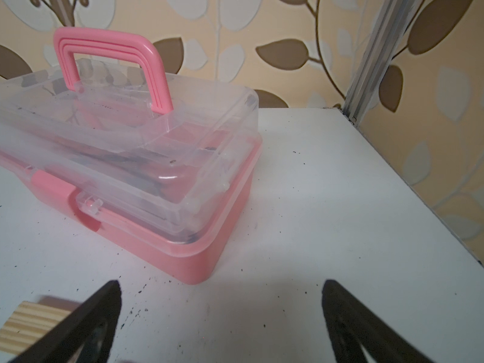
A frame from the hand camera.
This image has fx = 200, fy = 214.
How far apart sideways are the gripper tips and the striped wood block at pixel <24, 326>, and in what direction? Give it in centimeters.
left by 15.2 cm
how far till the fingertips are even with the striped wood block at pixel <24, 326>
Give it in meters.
approximately 0.030 m
